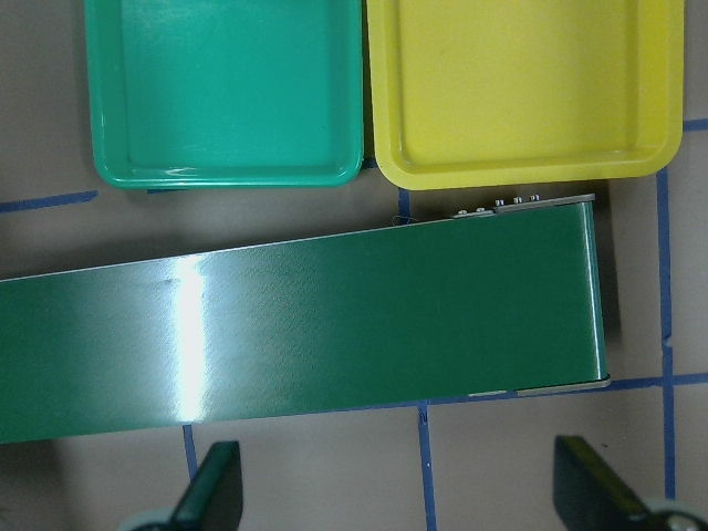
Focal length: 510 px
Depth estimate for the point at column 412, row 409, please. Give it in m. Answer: Seen from the camera, the point at column 412, row 409 lies at a depth of 0.514m.
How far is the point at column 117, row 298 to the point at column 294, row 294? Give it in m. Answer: The point at column 294, row 294 lies at a distance from the point at column 117, row 298 of about 0.158m.
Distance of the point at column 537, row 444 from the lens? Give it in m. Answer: The distance between the camera and the point at column 537, row 444 comes out to 0.510m.
